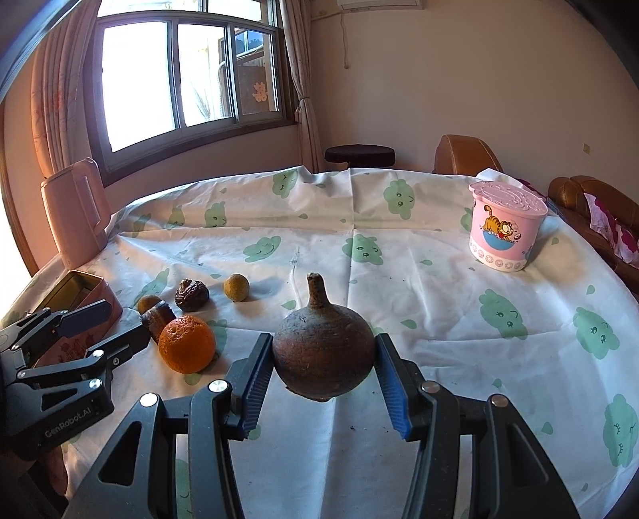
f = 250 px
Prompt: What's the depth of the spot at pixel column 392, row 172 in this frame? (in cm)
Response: Roughly 35 cm

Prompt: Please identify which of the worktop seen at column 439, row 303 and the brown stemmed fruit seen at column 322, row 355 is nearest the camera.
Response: The brown stemmed fruit

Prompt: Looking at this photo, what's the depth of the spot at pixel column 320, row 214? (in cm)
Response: Roughly 33 cm

